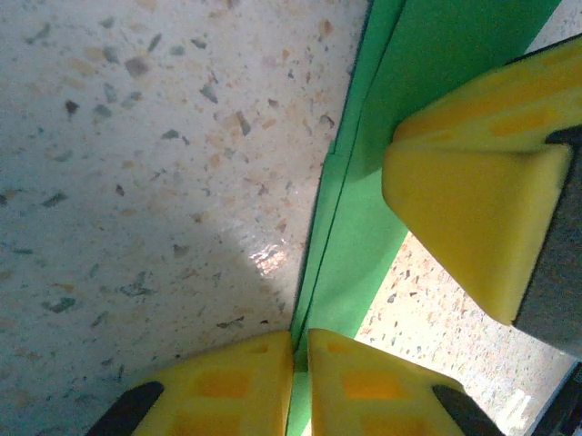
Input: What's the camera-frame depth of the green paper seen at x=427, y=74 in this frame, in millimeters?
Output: 94 millimeters
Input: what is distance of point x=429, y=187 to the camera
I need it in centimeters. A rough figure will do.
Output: 7 centimeters
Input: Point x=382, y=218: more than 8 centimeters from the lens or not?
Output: yes
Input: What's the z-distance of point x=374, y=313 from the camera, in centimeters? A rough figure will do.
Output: 11 centimeters
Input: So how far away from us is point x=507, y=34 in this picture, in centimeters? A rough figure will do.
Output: 10 centimeters
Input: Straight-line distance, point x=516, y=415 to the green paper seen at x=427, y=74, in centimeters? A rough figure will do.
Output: 27 centimeters
